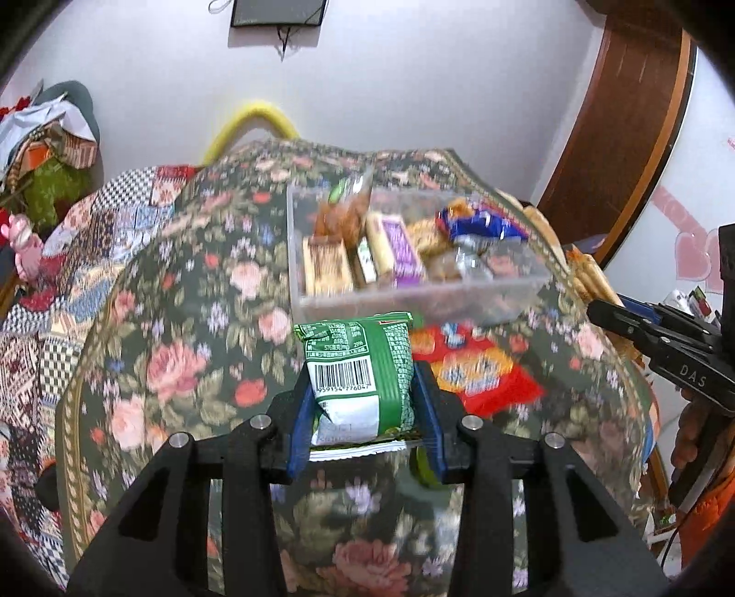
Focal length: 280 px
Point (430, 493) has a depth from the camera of 159 millimeters.
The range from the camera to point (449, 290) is 215 millimeters.
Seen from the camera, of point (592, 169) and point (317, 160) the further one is point (592, 169).
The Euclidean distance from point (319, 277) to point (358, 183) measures 106 millimeters.
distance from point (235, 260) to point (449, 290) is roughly 228 millimeters
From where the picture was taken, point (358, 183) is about 259 millimeters away.
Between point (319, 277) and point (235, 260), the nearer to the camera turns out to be point (319, 277).
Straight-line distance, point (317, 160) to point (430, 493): 580 millimeters.
